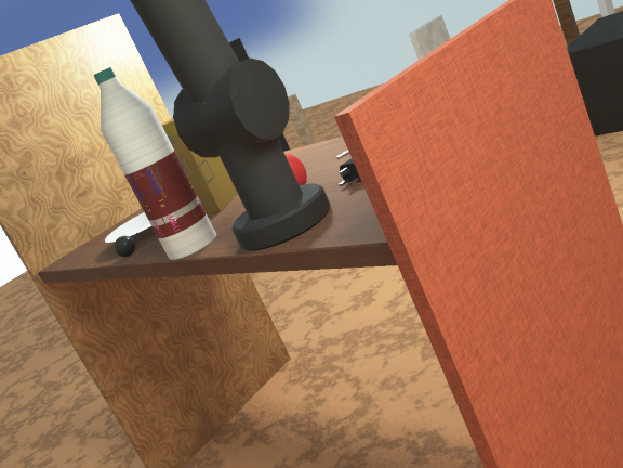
The ball near (124, 246) sits 115.0 cm from the camera.
The bottle near (153, 169) sits 95.7 cm from the camera.
The spot at pixel (97, 286) sits 151.7 cm from the camera.
The spot at pixel (120, 242) sits 115.1 cm from the camera.
The spot at pixel (475, 302) sits 75.9 cm from the camera.
The spot at pixel (273, 192) sits 86.0 cm from the camera.
In the depth comparison of the spot at pixel (223, 207) and the spot at pixel (332, 191), the closer one is the spot at pixel (332, 191).
Looking through the camera, the spot at pixel (142, 89) is about 164.4 cm away.
